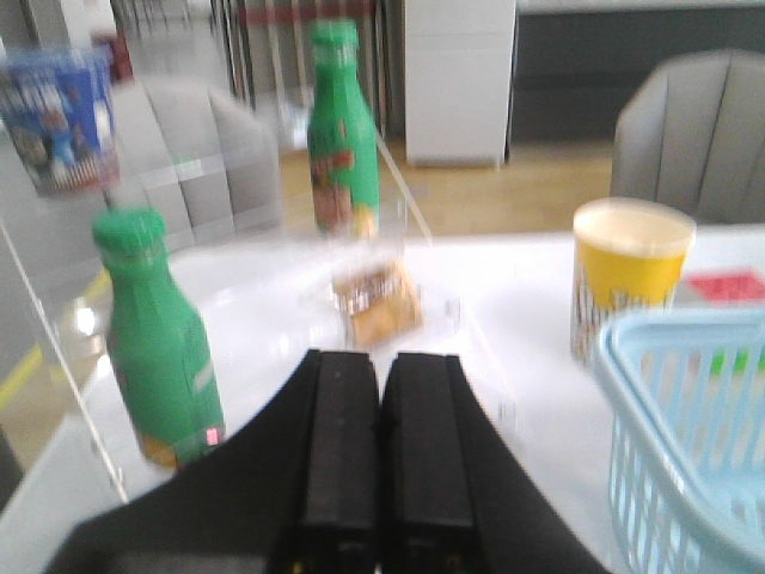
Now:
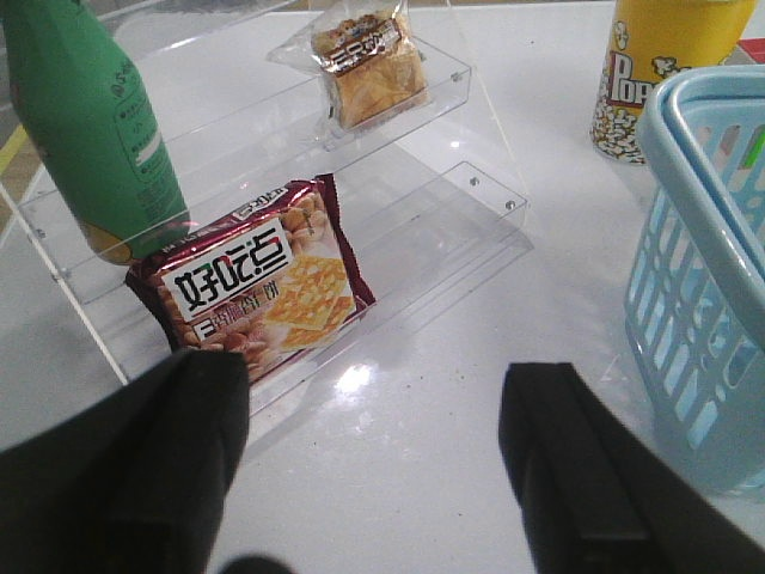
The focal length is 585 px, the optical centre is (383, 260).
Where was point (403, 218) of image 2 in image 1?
hidden
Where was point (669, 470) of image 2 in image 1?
on the gripper
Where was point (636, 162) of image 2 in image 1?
hidden
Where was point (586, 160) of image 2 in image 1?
[566, 370]
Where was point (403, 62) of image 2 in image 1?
[404, 300]
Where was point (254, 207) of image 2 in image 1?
hidden
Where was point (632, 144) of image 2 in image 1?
hidden
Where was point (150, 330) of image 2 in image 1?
hidden
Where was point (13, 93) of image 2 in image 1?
[109, 339]
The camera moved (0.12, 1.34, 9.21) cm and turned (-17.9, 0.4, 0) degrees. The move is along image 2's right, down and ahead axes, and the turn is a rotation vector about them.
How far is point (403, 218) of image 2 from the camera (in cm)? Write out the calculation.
Same point in image 1: hidden, so can't triangulate
Depth ≈ 55.2 cm
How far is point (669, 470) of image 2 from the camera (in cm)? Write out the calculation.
Same point in image 1: it moves with the camera, so can't triangulate
Depth ≈ 8.1 cm
